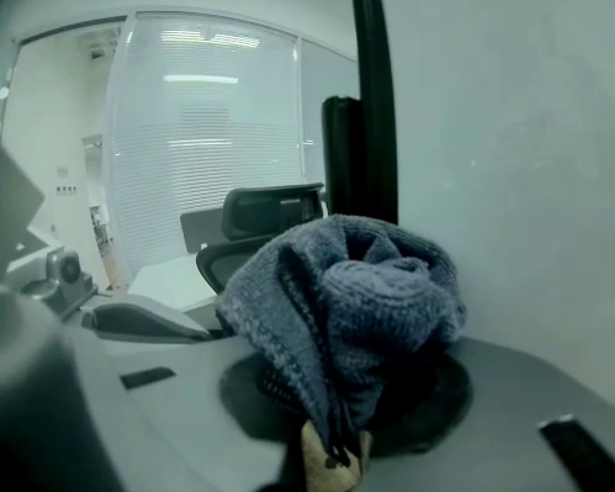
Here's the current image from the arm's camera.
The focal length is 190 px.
Would you say the bunched blue-grey knitted cloth near (348,299) sits under 30 millimeters away from the camera?
Answer:
Nope
Estimate how far from the lens the point at (518,227) is. I need it in millimeters. Roughly is fine.
Answer:
Roughly 45 millimeters
The point at (254,69) or the point at (456,202): which one is farther away from the camera?
Answer:
The point at (254,69)
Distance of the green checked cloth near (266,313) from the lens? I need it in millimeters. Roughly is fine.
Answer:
I can't spot any green checked cloth.
